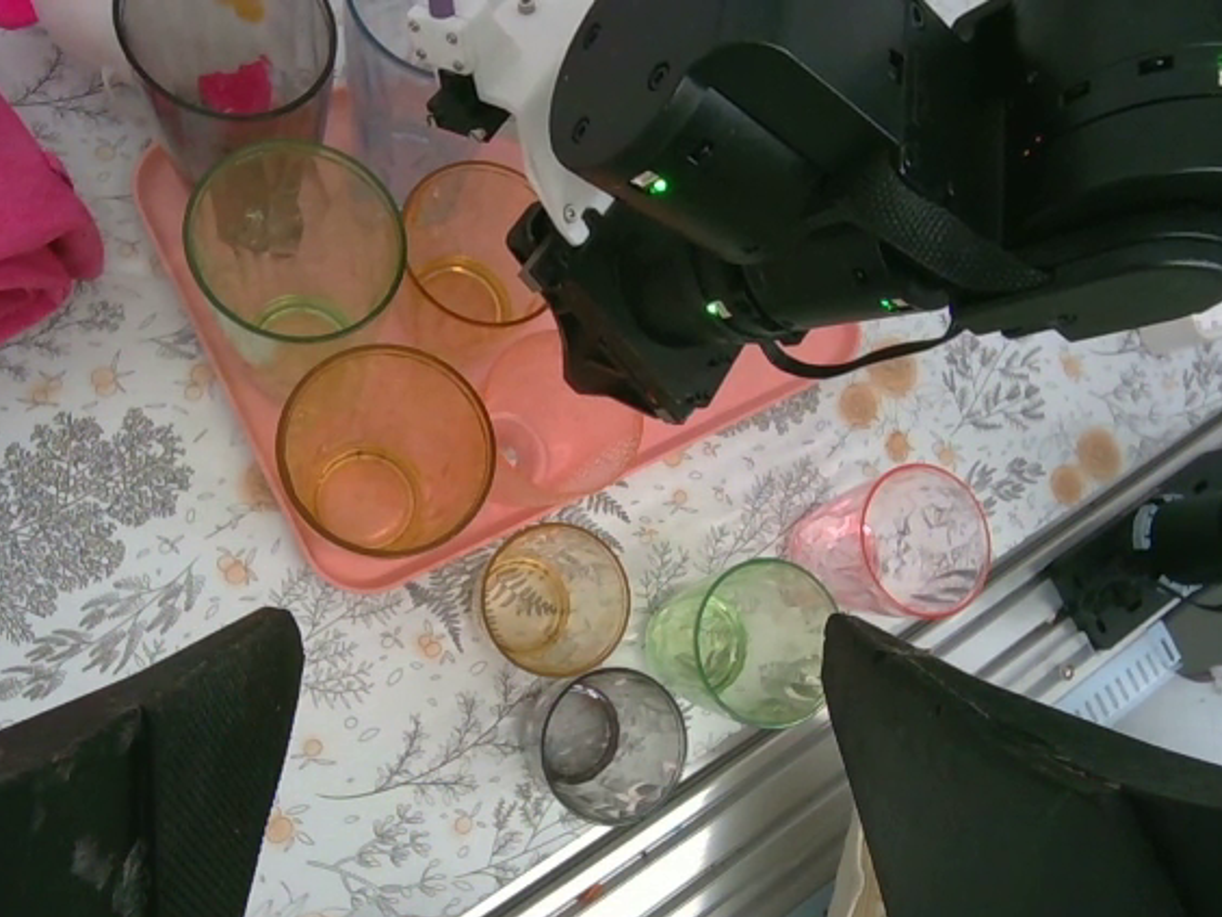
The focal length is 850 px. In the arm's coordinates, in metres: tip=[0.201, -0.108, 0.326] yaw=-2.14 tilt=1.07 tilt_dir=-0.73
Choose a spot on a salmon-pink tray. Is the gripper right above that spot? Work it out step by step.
Salmon-pink tray: at (755, 389)
Going straight down, the gripper lands at: (400, 658)
Gap right in the image: about 0.215 m
Gap up in the image: about 0.169 m
Image right, in the arm's axes = (cos(yaw), sin(yaw)) = (cos(-2.14), sin(-2.14)) = (-0.539, -0.842)
Image up, in the arm's axes = (-sin(yaw), cos(yaw)) = (0.842, -0.539)
Move = gap right * image right + gap up * image up = 0.215 * (-0.539, -0.842) + 0.169 * (0.842, -0.539) = (0.026, -0.272) m
Goal = tip + move = (0.201, -0.108) + (0.026, -0.272) = (0.227, -0.380) m
Length of the move = sqrt(0.026^2 + (-0.272)^2) = 0.273 m
Lined up (within 0.02 m)? 0.273 >= 0.02, so no
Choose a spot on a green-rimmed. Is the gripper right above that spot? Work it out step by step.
Green-rimmed: at (735, 644)
Going straight down, the gripper lands at: (400, 658)
Gap right in the image: about 0.193 m
Gap up in the image: about 0.010 m
Image right, in the arm's axes = (cos(yaw), sin(yaw)) = (cos(-2.14), sin(-2.14)) = (-0.539, -0.842)
Image up, in the arm's axes = (-sin(yaw), cos(yaw)) = (0.842, -0.539)
Move = gap right * image right + gap up * image up = 0.193 * (-0.539, -0.842) + 0.010 * (0.842, -0.539) = (-0.096, -0.168) m
Goal = tip + move = (0.201, -0.108) + (-0.096, -0.168) = (0.105, -0.276) m
Length of the move = sqrt((-0.096)^2 + (-0.168)^2) = 0.193 m
Lined up (within 0.02 m)? 0.193 >= 0.02, so no
